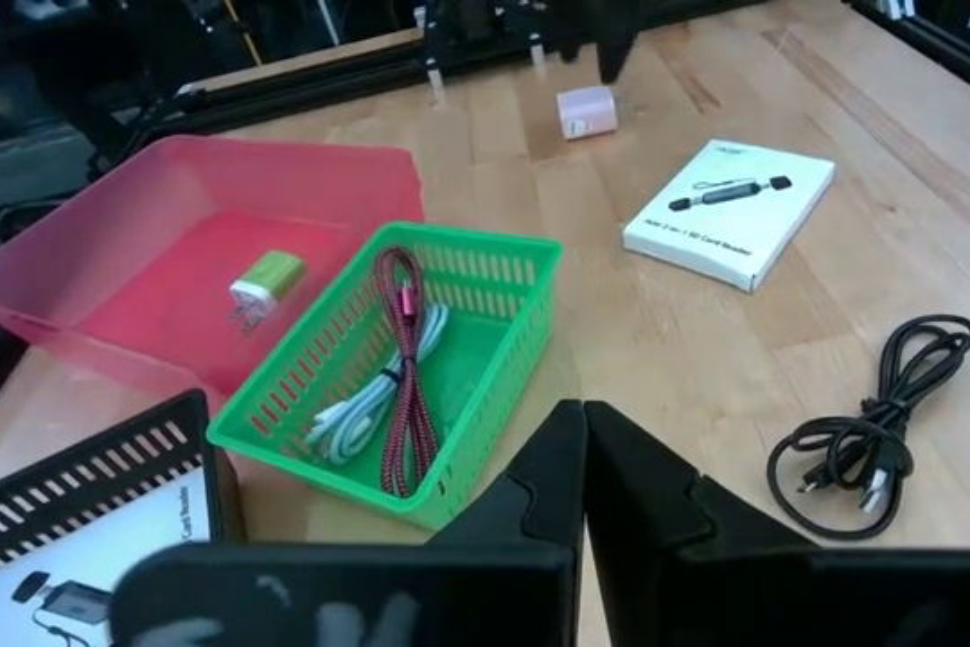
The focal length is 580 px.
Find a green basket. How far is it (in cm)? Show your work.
Location: (491, 270)
Edges: (310, 305), (513, 406)
Size in the image = √((513 - 310)² + (406 - 305)²) = 227 px
Actual size ≈ 11.5 cm
Distance = focal length × actual size / size in the image = 580 × 11.5 / 227 = 29.4 cm
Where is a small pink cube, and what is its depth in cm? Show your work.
Location: (586, 106)
Edges: (559, 117), (613, 105)
Size in the image = √((613 - 559)² + (117 - 105)²) = 55 px
Actual size ≈ 4.3 cm
Distance = focal length × actual size / size in the image = 580 × 4.3 / 55 = 45.3 cm
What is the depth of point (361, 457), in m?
0.29
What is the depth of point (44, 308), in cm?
40.2
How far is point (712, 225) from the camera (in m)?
0.34
